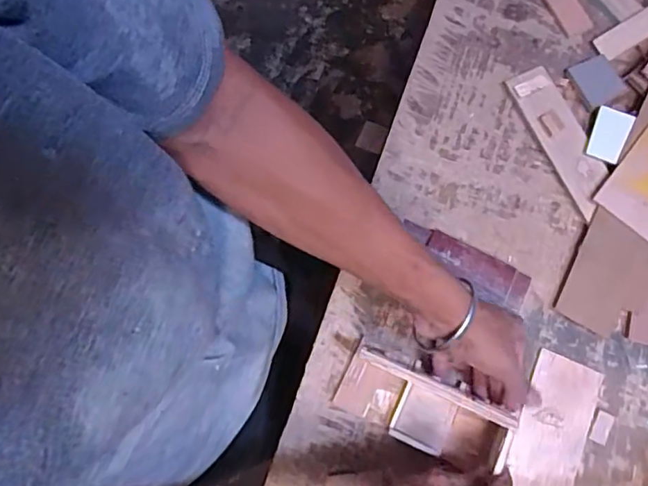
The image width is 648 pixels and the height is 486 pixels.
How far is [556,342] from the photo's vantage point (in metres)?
0.555

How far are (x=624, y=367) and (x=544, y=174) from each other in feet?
0.733

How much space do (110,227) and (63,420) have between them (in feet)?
0.317

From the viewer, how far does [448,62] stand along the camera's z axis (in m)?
0.633

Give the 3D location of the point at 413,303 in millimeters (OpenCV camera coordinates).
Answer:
(73, 46, 431)

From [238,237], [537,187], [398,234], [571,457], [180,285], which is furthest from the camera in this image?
[537,187]

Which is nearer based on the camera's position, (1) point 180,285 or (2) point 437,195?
(1) point 180,285

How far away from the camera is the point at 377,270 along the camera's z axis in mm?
408

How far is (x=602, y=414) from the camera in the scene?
0.531 metres

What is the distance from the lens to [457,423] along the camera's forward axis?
1.816 ft

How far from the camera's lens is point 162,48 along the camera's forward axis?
277 mm

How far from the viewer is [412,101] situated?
2.078 ft

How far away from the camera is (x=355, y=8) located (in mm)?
1558

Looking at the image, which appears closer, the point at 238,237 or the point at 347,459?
the point at 238,237

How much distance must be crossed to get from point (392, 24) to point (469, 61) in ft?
3.209

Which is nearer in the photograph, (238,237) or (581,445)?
(238,237)

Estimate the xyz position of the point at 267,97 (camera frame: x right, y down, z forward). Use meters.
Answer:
(-0.033, -0.090, 0.334)

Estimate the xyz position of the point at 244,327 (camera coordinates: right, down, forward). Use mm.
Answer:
(-62, 69, 512)

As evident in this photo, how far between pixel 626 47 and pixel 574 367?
0.395 meters

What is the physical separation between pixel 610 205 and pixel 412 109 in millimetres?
258

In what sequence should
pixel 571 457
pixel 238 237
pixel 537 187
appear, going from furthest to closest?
pixel 537 187, pixel 571 457, pixel 238 237

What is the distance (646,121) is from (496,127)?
17.6 centimetres

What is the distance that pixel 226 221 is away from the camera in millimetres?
440
